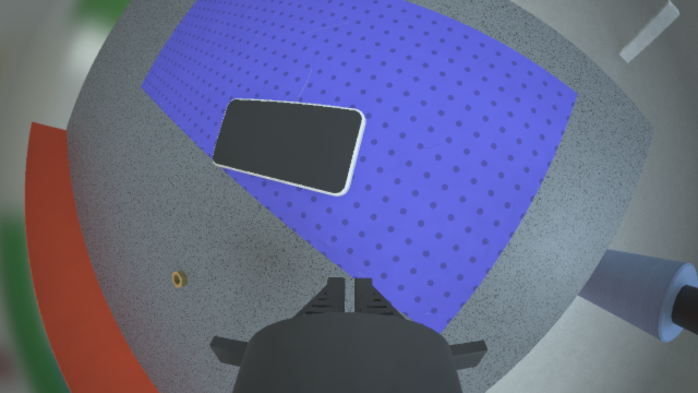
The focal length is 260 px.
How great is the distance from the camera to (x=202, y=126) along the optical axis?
0.267 meters

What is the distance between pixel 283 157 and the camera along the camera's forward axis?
8.78 inches

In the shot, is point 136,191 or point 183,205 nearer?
point 183,205

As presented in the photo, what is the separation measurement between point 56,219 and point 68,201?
3.58 inches

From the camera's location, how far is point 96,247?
355 millimetres

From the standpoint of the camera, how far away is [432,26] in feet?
0.665

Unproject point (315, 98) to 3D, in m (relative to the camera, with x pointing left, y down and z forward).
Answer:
(0.031, -0.091, 0.228)

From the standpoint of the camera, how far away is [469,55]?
192 mm

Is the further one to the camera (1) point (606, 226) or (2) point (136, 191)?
(2) point (136, 191)

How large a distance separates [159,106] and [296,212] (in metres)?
0.291

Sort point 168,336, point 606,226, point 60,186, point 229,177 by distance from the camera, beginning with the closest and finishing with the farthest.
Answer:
point 606,226
point 229,177
point 168,336
point 60,186

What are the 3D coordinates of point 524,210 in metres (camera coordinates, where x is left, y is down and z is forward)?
(-0.139, 0.011, 0.174)

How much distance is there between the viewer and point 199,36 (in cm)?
29.3

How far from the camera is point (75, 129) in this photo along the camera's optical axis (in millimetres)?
467

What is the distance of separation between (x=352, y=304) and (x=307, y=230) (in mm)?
74

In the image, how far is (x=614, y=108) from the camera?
149mm

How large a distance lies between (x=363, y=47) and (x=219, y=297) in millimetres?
298
